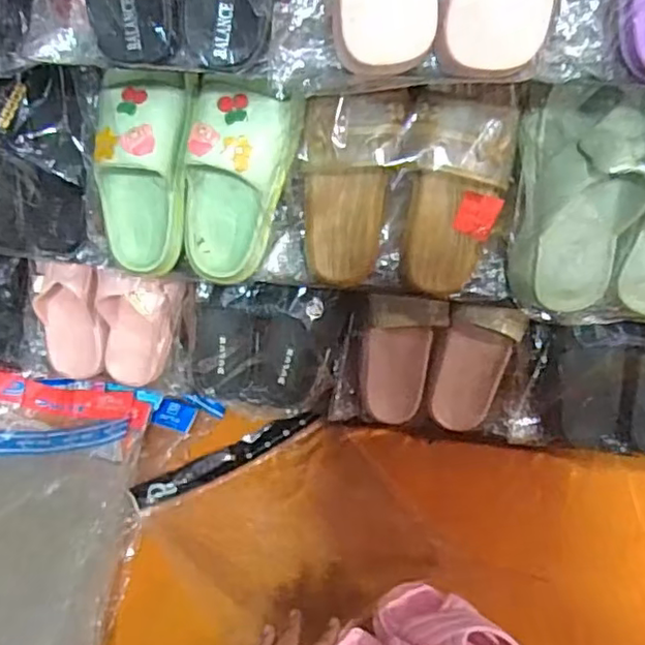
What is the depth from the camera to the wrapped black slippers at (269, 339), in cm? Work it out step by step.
Edges: (187, 337), (344, 337)
Actual span parallel to the image plane ~ 20.4 cm
Apparent span = 344 - 187 = 157 px
Focal length ~ 630 px
Depth = focal length * actual span / apparent span = 630 * 20.4 / 157 = 81.9 cm
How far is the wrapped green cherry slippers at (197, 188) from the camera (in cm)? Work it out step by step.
Edges: (206, 75), (206, 280)
Actual span parallel to the image plane ~ 20.8 cm
Apparent span = 280 - 75 = 205 px
Depth = focal length * actual span / apparent span = 630 * 20.8 / 205 = 63.9 cm
